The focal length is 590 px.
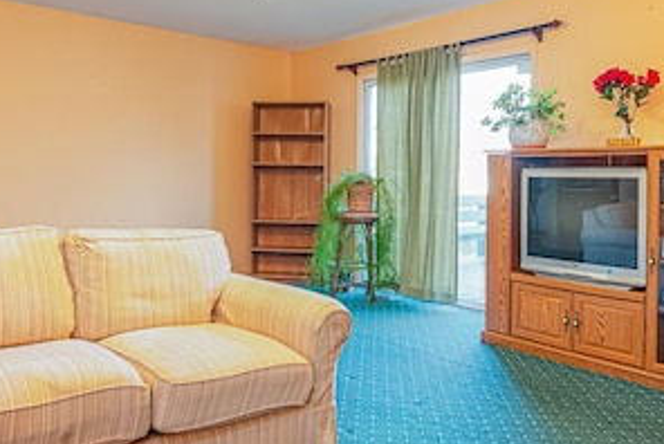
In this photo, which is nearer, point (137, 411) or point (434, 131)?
point (137, 411)

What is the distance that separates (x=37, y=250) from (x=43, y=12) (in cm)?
319

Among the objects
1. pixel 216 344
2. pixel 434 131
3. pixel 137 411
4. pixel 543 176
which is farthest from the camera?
pixel 434 131

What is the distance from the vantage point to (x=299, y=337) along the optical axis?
2150 millimetres

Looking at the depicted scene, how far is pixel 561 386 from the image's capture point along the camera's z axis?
3.03 metres

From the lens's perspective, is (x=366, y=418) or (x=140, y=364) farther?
(x=366, y=418)

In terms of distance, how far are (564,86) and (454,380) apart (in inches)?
82.6

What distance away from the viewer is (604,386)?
9.93 feet

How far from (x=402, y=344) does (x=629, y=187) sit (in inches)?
64.0

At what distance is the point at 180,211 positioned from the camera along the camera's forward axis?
215 inches

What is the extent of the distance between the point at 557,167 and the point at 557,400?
1.39m

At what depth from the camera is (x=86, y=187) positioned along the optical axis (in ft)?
16.0

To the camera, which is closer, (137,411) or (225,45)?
(137,411)

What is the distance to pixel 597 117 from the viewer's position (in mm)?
3720

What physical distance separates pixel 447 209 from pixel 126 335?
3.04 m

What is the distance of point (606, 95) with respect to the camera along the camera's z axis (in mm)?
3343

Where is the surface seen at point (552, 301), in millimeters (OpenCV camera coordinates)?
(1304, 462, 3468)

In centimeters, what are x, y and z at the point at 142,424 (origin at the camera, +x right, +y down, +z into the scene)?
(-56, 59, 177)

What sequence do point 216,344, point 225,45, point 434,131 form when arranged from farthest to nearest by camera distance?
point 225,45 > point 434,131 > point 216,344

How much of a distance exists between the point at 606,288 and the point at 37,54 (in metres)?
4.38

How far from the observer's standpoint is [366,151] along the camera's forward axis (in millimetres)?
5443

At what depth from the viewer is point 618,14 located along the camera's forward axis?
358 cm

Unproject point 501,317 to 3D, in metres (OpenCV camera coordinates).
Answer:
(1.07, 0.60, 3.74)
